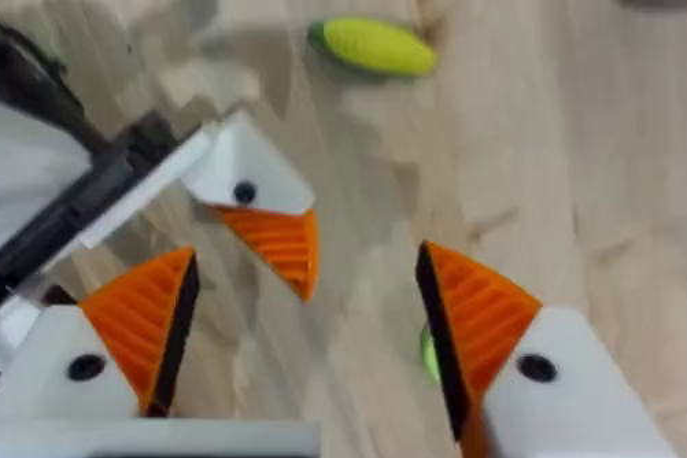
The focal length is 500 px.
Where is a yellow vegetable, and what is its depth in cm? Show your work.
Pixel: (375, 45)
Edge pixels: (308, 31), (437, 59)
Size in the image = √((437 - 308)² + (59 - 31)²) = 132 px
Real size ≈ 9.4 cm
Distance from the camera = focal length × real size / size in the image = 500 × 9.4 / 132 = 35.6 cm
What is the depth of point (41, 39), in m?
0.362
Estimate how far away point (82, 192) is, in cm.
19.9
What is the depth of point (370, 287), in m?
0.441
